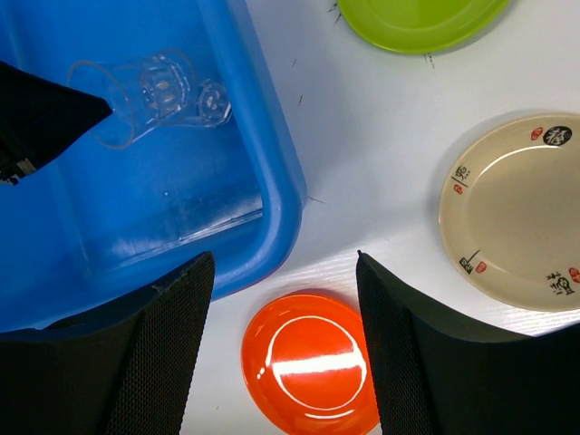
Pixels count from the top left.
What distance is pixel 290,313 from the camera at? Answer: 35 cm
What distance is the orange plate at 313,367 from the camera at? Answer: 35 cm
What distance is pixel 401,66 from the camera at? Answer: 31 cm
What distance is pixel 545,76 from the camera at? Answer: 28 cm
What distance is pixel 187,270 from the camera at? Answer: 12 cm
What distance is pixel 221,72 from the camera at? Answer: 21 cm
